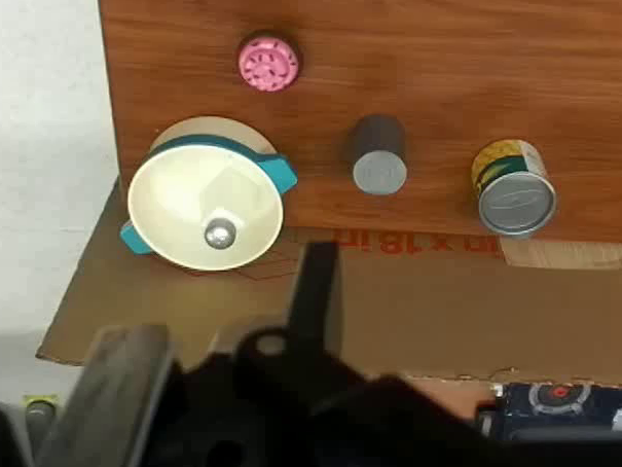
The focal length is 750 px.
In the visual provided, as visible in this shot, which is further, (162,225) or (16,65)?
(16,65)

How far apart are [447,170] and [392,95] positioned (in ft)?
0.300

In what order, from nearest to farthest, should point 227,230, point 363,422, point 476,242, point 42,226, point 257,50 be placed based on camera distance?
point 363,422, point 257,50, point 227,230, point 476,242, point 42,226

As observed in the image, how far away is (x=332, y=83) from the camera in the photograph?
63.4 cm

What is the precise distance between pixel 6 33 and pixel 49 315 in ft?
2.369

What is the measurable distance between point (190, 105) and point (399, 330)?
0.858 ft

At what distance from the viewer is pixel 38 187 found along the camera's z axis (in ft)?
5.594

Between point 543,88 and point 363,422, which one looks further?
point 543,88

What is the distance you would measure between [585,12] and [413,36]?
5.54 inches

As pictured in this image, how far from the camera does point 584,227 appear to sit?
0.703m

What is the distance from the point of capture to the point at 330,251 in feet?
0.492

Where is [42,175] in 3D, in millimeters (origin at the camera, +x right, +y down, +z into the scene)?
(-559, -126, 1686)

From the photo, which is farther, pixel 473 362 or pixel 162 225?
pixel 162 225

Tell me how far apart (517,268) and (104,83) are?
42.74 inches

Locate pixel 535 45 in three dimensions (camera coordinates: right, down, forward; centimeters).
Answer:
(18.5, -15.5, 59.8)

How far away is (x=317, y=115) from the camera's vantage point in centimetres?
65.4

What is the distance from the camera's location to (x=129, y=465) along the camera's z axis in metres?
0.094

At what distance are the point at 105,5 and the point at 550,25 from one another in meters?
0.356

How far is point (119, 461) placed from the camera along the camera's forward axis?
0.313ft

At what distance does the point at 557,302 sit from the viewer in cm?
66.3

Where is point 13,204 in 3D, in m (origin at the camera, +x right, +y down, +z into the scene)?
(-0.633, -0.067, 1.737)

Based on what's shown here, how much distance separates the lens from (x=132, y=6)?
61.3 cm

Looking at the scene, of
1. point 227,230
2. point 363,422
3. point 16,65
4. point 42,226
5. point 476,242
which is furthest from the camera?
point 42,226
